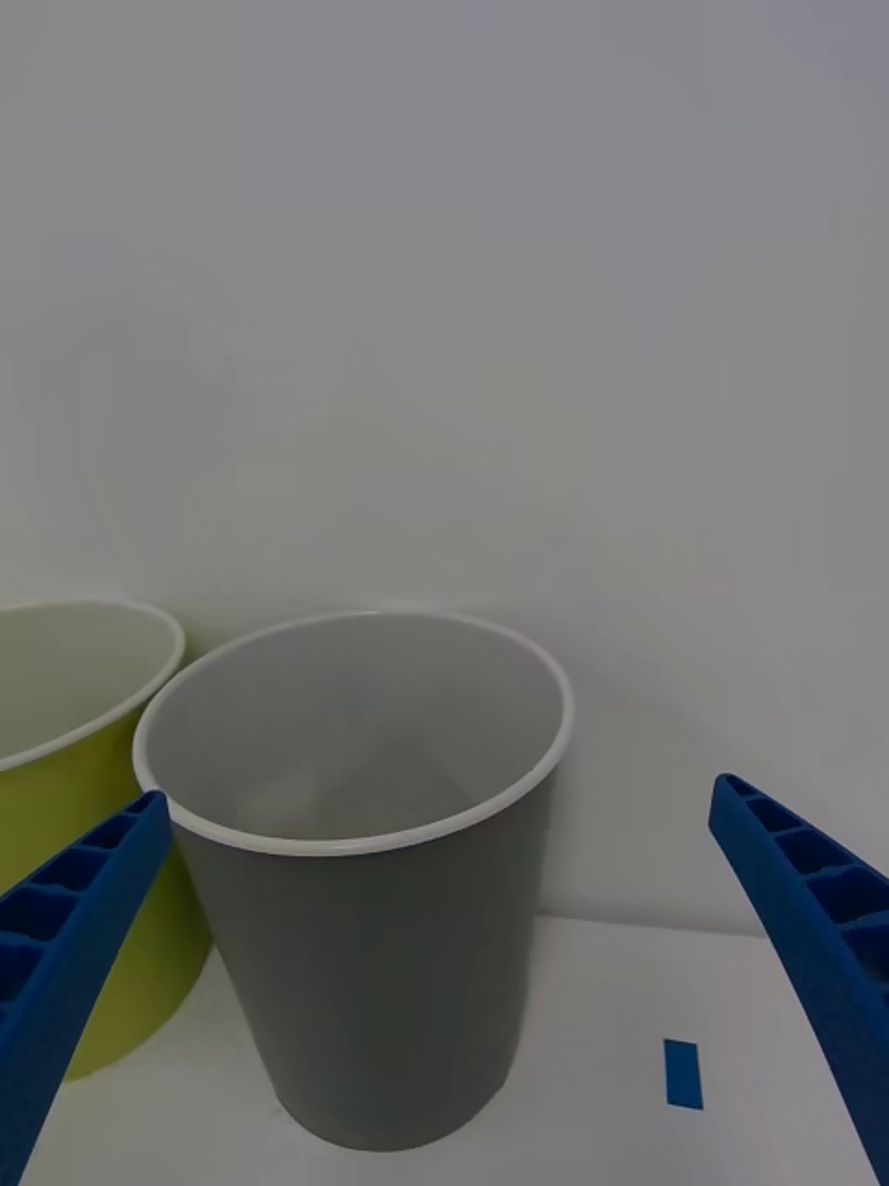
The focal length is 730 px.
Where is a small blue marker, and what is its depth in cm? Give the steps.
Pixel: (682, 1072)
Edges: (680, 1043), (685, 1107)
Apparent size = √((685 − 680)² + (1107 − 1043)²) = 64 px
Real size ≈ 3.4 cm
Distance from the camera = focal length × real size / apparent size = 730 × 3.4 / 64 = 38.8 cm
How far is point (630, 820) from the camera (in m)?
0.485
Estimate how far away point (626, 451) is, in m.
0.392
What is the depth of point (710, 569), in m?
0.410
